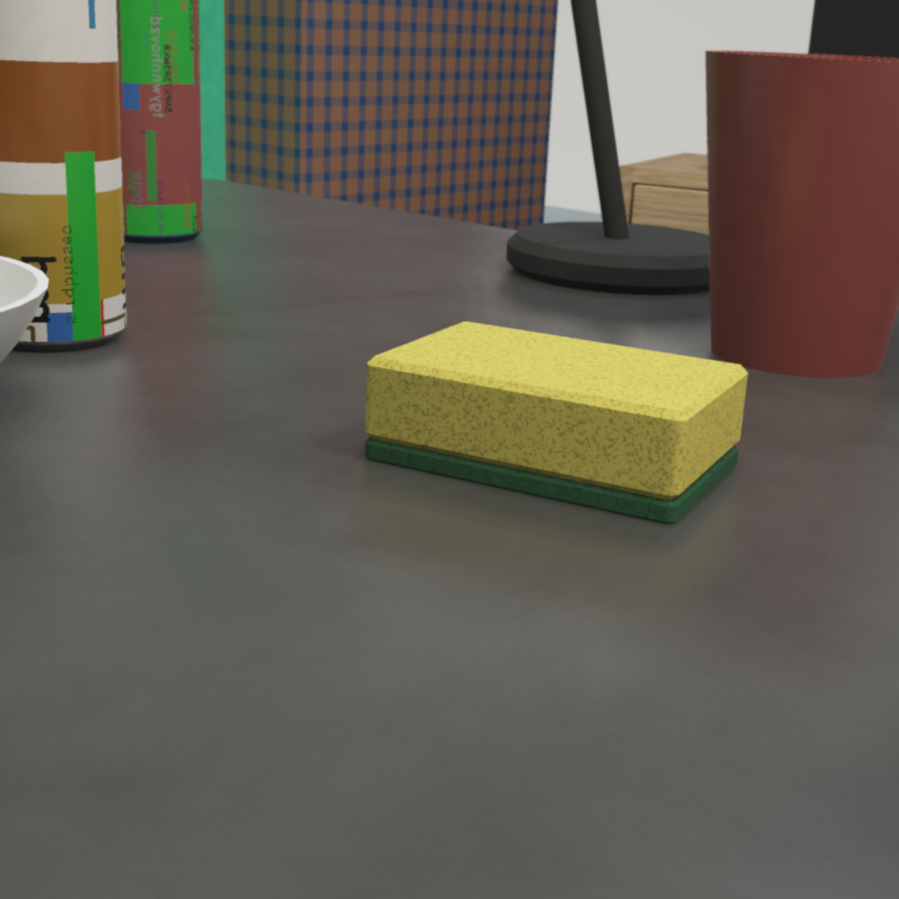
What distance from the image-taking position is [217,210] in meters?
0.80

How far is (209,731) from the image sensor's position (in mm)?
225

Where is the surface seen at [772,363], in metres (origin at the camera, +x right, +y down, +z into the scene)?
(0.117, -0.031, 0.476)

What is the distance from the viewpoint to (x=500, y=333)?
389 millimetres

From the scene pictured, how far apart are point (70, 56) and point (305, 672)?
0.27 metres

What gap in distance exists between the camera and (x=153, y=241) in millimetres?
676

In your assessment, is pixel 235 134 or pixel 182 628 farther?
pixel 235 134

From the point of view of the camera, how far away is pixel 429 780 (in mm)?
213

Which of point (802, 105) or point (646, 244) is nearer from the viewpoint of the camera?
point (802, 105)

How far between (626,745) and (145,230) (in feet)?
1.67

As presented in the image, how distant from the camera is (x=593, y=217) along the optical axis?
5.70m

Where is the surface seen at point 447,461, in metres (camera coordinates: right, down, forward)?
(-0.001, 0.003, 0.352)

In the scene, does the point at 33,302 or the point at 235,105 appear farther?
the point at 235,105

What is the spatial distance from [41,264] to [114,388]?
2.32 inches

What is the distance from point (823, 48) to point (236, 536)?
174.4cm

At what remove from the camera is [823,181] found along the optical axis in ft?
1.46

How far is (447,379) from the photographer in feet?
1.13
